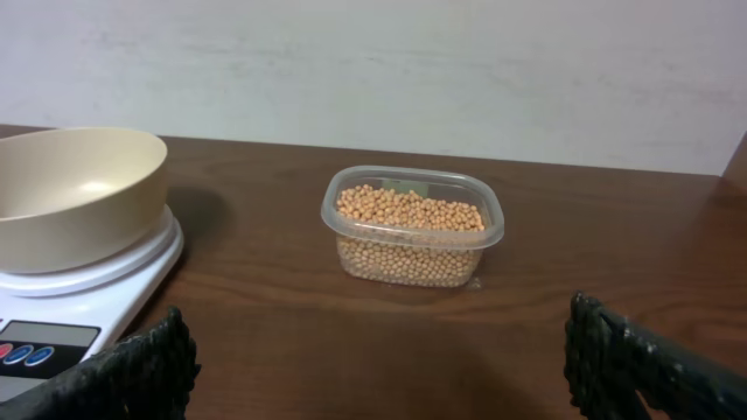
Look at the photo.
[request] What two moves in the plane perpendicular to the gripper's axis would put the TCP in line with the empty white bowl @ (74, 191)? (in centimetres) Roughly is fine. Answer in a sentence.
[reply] The alignment correction needed for the empty white bowl @ (74, 191) in gripper coordinates is 29 cm to the left and 7 cm down.
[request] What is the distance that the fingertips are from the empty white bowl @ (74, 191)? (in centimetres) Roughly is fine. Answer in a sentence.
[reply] Right now, the empty white bowl @ (74, 191) is 40 cm from the gripper tips.
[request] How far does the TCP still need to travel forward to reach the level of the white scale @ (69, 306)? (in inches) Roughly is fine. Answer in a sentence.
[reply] Projected onto the approach axis, the distance from the fingertips to the white scale @ (69, 306) comes to 6 in.
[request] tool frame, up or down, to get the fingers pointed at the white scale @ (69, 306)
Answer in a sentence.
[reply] In gripper coordinates, the vertical direction toward the white scale @ (69, 306) is down.
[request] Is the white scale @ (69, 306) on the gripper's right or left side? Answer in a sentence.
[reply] Measured against the claw, the white scale @ (69, 306) lies left.
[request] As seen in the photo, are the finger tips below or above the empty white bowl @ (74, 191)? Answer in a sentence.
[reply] In the photo, the finger tips are below the empty white bowl @ (74, 191).
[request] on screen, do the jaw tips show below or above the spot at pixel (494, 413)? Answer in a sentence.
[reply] The jaw tips appear above the spot at pixel (494, 413) in the 2D image.
